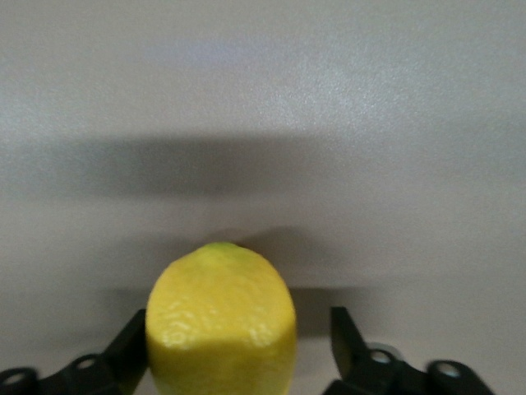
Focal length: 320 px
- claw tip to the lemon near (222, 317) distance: 5.2 cm.
